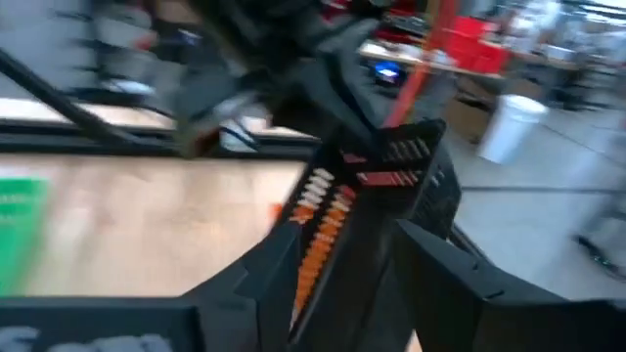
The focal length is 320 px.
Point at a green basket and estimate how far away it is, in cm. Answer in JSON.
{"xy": [22, 191], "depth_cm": 32.5}
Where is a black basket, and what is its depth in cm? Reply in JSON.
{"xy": [387, 180], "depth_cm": 21.2}
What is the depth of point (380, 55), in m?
2.353
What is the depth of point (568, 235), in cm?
224.6
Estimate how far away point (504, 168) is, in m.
2.987
